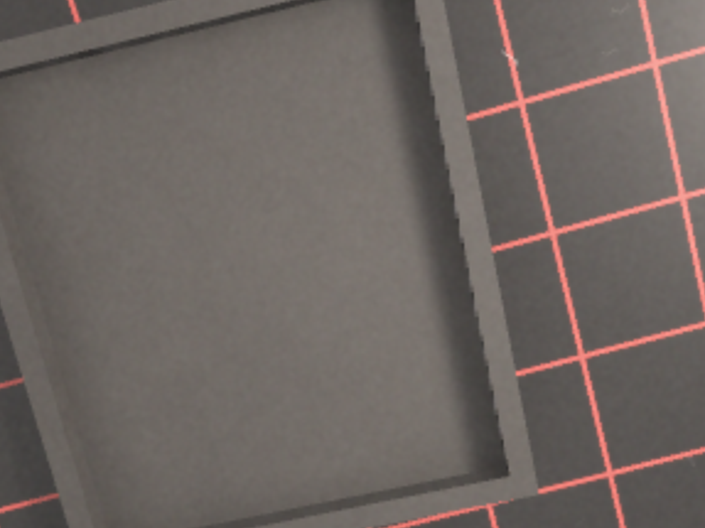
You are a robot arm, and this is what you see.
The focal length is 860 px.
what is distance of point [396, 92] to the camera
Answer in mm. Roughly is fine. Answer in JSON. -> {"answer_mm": 253}
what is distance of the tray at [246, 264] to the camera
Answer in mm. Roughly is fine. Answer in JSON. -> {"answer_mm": 259}
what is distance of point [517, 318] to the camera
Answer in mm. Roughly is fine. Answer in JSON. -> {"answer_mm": 261}
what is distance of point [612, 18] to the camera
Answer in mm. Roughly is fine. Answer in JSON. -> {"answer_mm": 251}
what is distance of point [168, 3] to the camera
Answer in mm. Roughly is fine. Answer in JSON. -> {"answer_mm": 243}
